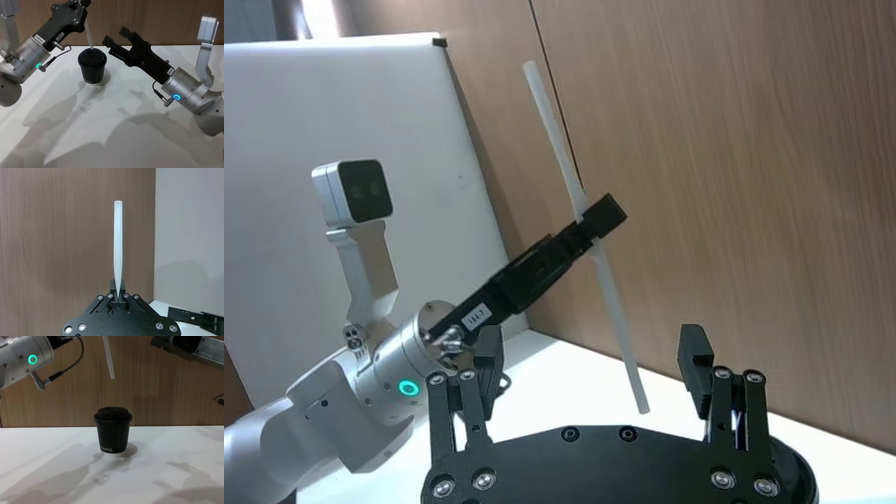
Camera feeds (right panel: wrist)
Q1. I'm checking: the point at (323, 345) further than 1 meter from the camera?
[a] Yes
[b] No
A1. [b] No

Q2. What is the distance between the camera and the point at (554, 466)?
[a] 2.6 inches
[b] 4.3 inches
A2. [b] 4.3 inches

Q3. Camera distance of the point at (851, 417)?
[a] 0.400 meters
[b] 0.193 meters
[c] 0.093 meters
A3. [a] 0.400 meters

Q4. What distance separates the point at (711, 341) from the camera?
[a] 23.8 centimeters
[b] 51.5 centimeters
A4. [b] 51.5 centimeters

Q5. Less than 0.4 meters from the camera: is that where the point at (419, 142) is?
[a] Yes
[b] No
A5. [b] No

